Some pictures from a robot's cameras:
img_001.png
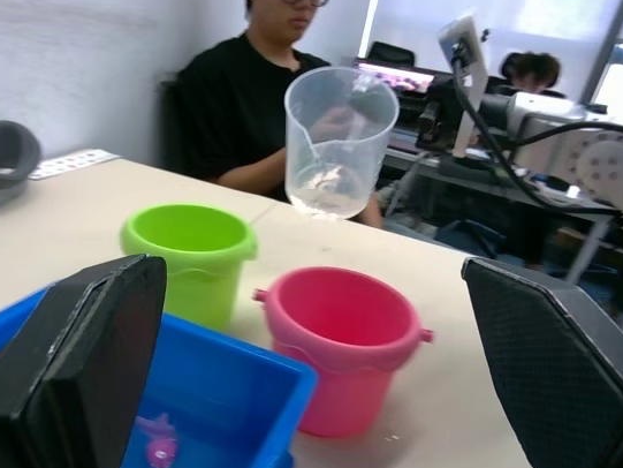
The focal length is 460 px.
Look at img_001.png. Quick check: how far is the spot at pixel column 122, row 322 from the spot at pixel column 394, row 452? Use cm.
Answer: 28.0 cm.
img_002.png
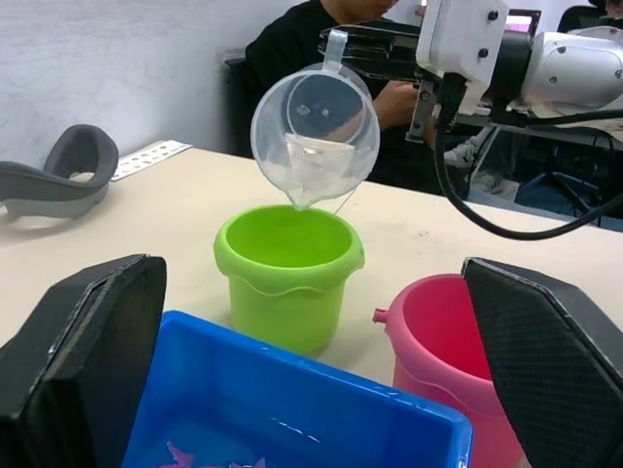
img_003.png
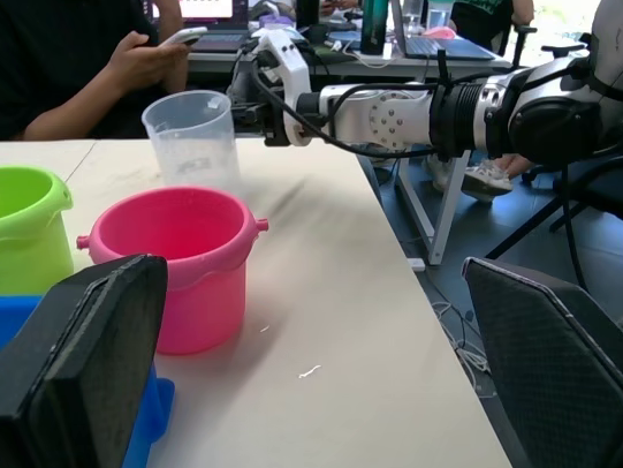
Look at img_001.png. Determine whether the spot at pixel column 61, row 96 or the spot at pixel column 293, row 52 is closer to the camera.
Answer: The spot at pixel column 61, row 96.
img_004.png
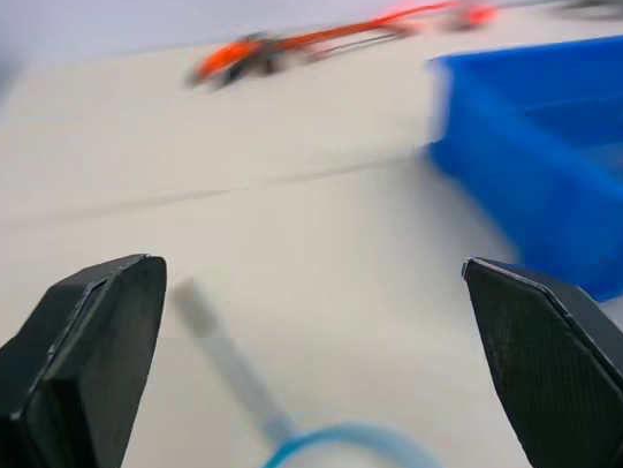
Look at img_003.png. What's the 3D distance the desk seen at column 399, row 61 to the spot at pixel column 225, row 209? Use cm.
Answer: 97.3 cm.
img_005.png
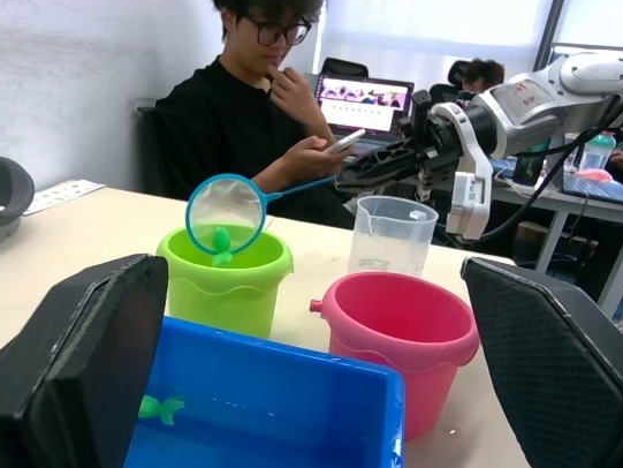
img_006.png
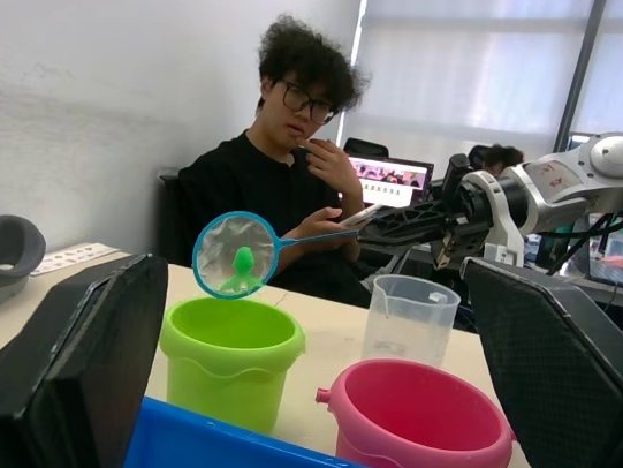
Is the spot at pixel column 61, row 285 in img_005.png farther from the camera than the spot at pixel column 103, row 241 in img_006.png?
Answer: Nope.
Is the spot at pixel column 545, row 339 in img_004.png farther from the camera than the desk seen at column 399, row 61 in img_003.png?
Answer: Nope.
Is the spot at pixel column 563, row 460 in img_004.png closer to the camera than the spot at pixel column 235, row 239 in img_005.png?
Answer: Yep.
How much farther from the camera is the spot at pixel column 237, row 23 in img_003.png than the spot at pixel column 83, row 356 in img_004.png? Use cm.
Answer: 125.1 cm.
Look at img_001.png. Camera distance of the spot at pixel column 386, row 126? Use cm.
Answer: 34.3 cm.
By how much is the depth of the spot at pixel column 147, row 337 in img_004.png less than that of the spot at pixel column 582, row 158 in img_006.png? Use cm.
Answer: 28.7 cm.
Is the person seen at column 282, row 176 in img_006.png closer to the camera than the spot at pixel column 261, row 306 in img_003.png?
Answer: Nope.
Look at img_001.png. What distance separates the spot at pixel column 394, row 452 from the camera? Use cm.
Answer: 30.1 cm.
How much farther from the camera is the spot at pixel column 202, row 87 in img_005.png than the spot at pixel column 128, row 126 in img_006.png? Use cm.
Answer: 12.2 cm.
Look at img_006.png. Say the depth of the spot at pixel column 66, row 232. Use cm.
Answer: 71.3 cm.
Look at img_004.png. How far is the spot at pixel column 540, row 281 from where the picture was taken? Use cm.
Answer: 7.7 cm.
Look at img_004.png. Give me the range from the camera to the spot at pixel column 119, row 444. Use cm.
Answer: 7.1 cm.
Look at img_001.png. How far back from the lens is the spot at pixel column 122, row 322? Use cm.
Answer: 7.1 cm.
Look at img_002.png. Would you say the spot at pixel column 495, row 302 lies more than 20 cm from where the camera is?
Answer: Nope.
